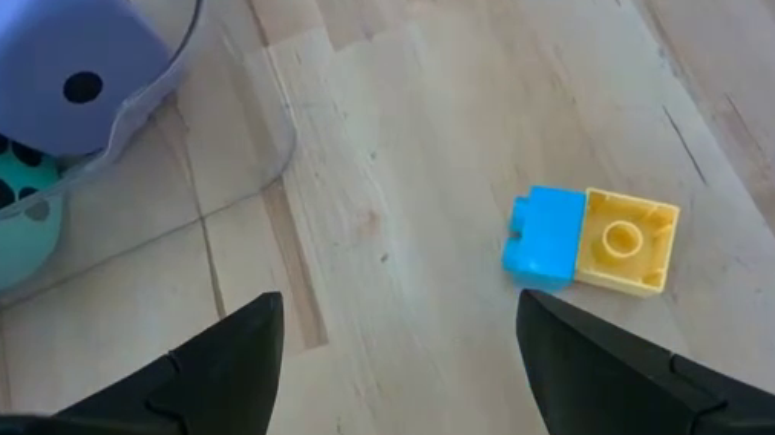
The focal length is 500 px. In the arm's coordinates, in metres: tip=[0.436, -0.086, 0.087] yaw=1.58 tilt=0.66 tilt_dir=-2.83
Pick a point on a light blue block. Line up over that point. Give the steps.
Light blue block: pixel (549, 210)
Where the gripper would land: (439, 335)
Gap right in the picture ~ 0.042 m
Gap up in the picture ~ 0.041 m
Picture right, in the arm's axes = (cos(yaw), sin(yaw)) = (cos(1.58), sin(1.58)) = (-0.009, 1.000)
Picture up, in the arm's axes = (-sin(yaw), cos(yaw)) = (-1.000, -0.009)
Move = gap right * picture right + gap up * picture up = 0.042 * (-0.009, 1.000) + 0.041 * (-1.000, -0.009) = (-0.041, 0.042) m
Target = tip + move = (0.436, -0.086) + (-0.041, 0.042) = (0.395, -0.044) m
Length of the move = sqrt((-0.041)**2 + 0.042**2) = 0.059 m
Lined up to begin with (within 0.02 m)? 0.059 >= 0.02, so no
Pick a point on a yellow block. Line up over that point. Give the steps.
Yellow block: pixel (627, 224)
Where the gripper would land: (439, 335)
Gap right in the picture ~ 0.070 m
Gap up in the picture ~ 0.036 m
Picture right, in the arm's axes = (cos(yaw), sin(yaw)) = (cos(1.58), sin(1.58)) = (-0.009, 1.000)
Picture up, in the arm's axes = (-sin(yaw), cos(yaw)) = (-1.000, -0.009)
Move = gap right * picture right + gap up * picture up = 0.070 * (-0.009, 1.000) + 0.036 * (-1.000, -0.009) = (-0.037, 0.070) m
Target = tip + move = (0.436, -0.086) + (-0.037, 0.070) = (0.399, -0.016) m
Length of the move = sqrt((-0.037)**2 + 0.070**2) = 0.079 m
Lined up to begin with (within 0.02 m)? 0.079 >= 0.02, so no
